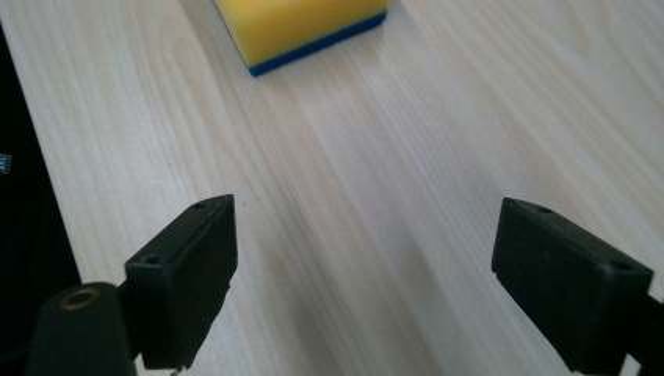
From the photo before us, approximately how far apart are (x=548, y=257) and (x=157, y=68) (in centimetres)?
16.6

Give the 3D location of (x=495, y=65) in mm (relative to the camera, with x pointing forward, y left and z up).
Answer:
(155, -76, 57)

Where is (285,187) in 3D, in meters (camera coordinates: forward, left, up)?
(0.141, 0.018, 0.001)

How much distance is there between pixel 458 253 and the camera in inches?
5.30

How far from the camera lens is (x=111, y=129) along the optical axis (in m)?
0.147

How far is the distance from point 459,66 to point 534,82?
3.4cm

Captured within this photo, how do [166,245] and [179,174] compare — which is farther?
[179,174]

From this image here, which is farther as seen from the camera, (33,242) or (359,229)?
(33,242)

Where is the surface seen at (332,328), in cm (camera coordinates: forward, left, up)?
(12.8, -0.1, -5.2)

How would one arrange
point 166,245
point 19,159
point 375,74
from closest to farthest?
point 166,245 < point 375,74 < point 19,159

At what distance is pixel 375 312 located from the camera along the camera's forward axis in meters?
0.129

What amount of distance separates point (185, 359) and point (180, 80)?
0.410 feet

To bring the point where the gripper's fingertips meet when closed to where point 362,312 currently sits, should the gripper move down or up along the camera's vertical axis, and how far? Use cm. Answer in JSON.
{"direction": "down", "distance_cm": 3.9}

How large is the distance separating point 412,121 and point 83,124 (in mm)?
144

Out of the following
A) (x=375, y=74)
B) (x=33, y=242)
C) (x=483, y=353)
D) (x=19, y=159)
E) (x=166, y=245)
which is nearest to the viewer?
(x=166, y=245)

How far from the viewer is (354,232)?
0.136m

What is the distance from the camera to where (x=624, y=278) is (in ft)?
0.194

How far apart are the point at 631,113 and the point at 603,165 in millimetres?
29

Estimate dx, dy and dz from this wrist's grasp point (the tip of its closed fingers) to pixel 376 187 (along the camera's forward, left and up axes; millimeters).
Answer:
(29, -10, 9)

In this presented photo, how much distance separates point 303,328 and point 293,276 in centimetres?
1.9

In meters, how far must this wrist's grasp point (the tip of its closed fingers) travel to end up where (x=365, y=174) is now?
0.034

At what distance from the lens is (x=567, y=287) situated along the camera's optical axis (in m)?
0.068

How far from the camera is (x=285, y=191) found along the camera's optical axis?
0.460 ft

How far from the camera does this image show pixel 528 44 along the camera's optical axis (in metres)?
0.157

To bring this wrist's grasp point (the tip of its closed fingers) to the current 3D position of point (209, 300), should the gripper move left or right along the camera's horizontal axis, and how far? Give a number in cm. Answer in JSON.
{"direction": "left", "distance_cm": 3.7}

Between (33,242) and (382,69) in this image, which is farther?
(33,242)

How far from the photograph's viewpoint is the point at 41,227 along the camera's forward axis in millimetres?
223
